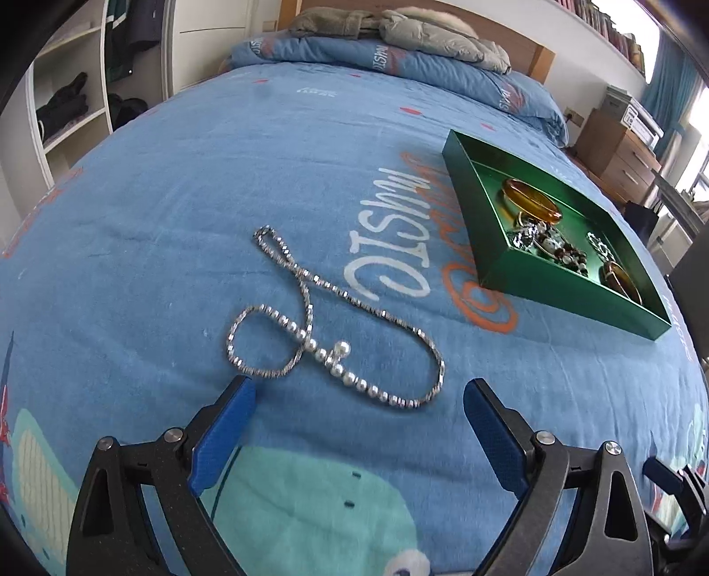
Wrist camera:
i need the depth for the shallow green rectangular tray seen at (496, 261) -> I'd say 14.3 centimetres.
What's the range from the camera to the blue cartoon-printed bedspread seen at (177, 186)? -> The camera is 17.6 centimetres from the blue cartoon-printed bedspread seen at (177, 186).
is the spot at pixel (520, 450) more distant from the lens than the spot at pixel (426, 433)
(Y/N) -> N.
